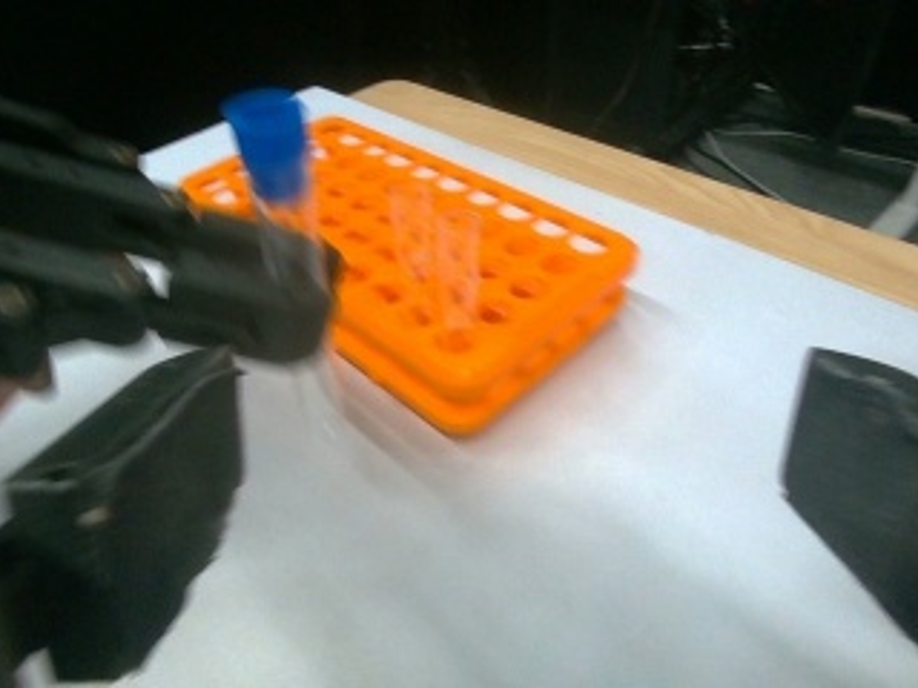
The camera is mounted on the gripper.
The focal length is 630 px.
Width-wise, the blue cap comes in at 14 millimeters.
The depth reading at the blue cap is 127 millimeters.
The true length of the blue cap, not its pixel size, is 22 millimeters.
